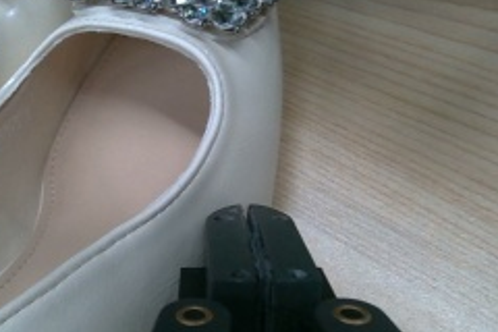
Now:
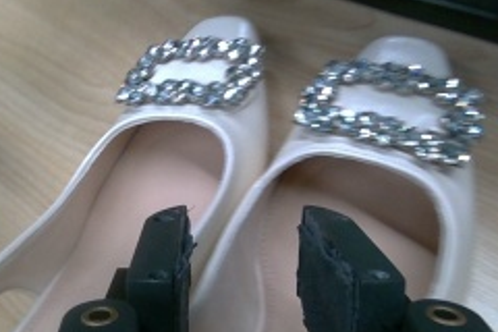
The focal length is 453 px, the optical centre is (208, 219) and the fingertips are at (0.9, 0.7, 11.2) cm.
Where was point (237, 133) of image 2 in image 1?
[2, 17]
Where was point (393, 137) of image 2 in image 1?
out of view
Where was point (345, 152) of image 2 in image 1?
[106, 23]
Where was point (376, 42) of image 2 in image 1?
out of view
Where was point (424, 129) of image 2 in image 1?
out of view
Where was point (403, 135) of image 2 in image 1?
out of view
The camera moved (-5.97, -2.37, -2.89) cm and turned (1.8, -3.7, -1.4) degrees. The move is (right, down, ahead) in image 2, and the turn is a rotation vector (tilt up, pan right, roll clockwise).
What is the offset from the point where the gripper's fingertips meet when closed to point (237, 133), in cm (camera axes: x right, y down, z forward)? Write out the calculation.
In image 1: (2, 17)
Lens distortion: small
With the camera's turn undone = (2, 17) rotated by (-1.8, 3.7, 1.4) degrees = (43, 34)
Shift in x = 43 − 237 = -194 px
Pixels from centre = 43 − 208 = -165 px
Depth = (focal length × move right − pixels from centre × move ahead) / shift = (453 × (-5.97) − (-165) × (-2.89)) / (-194) = (-2704.41 − 476.85) / (-194) = -3181.26 / (-194) = 16.4 cm
Right of the camera = (x − centre x) × depth / focal length = (237 − 208) × 16.4 / 453 = 1.0 cm
Down from the camera = (y − centre y) × depth / focal length = (133 − 219) × 16.4 / 453 = -3.1 cm
Offset = (right, down, depth) − fingertips = (1.0, -3.1, 16.4) − (0.9, 0.7, 11.2) = (0.1, -3.8, 5.2) cm
If I closed now, would that point be between the fingertips? no
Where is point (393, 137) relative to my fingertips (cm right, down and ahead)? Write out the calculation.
In image 1: out of view, so can't triangulate
Estimated depth ≈ 14.1 cm
Right of the camera = (x − centre x) × depth / focal length = (393 − 208) × 14.1 / 453 = 5.8 cm
Down from the camera = (y − centre y) × depth / focal length = (137 − 219) × 14.1 / 453 = -2.6 cm
Offset = (right, down, depth) − fingertips = (5.8, -2.6, 14.1) − (0.9, 0.7, 11.2) = (4.9, -3.3, 2.9) cm
If I closed now, would that point be between the fingertips? no
